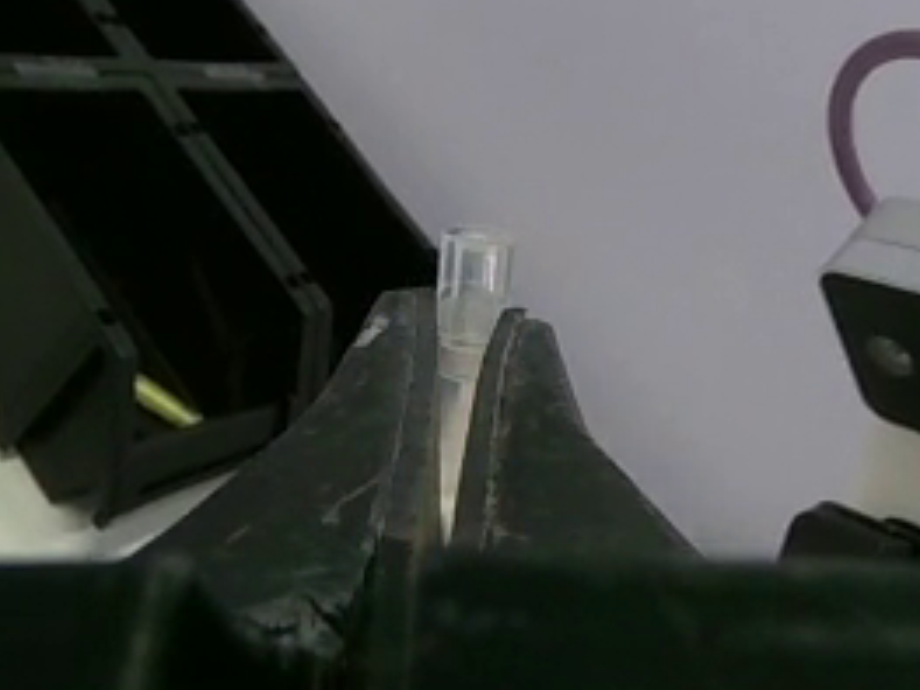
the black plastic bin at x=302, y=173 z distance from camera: 725 mm
